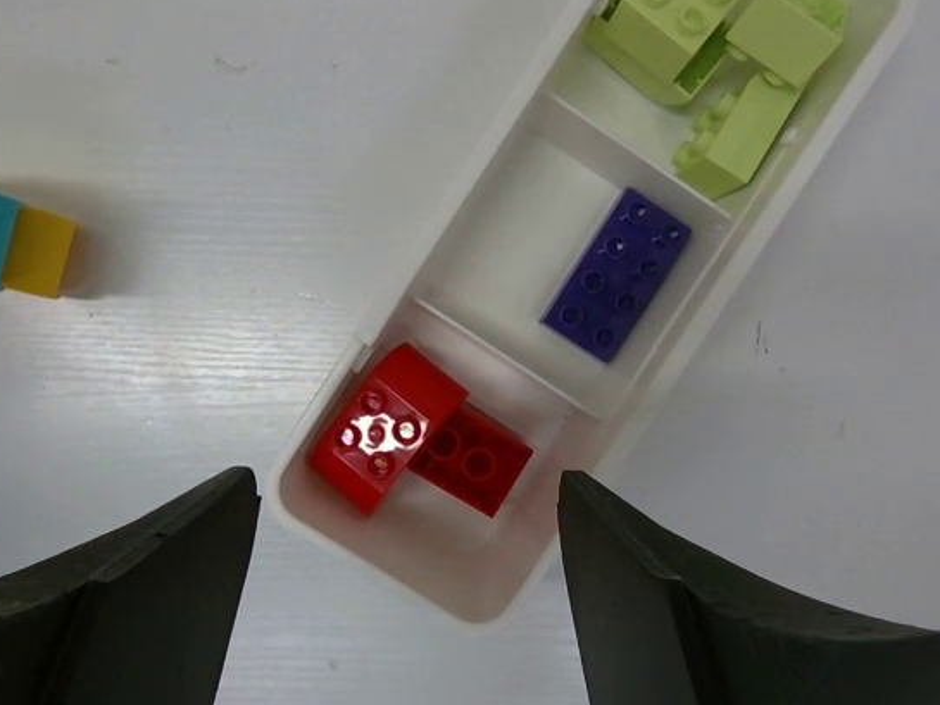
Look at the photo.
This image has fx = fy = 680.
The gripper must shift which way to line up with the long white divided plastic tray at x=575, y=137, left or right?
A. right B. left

A. right

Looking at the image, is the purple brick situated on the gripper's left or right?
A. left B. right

B. right

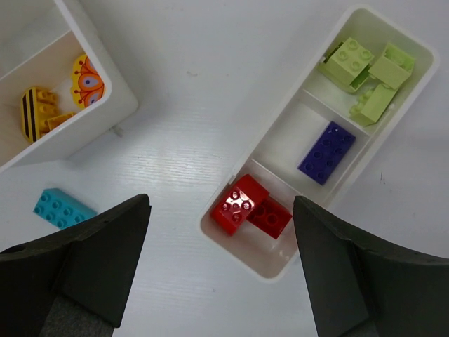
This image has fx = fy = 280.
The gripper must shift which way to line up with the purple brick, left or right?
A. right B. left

A. right

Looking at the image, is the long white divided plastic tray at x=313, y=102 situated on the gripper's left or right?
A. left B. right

B. right

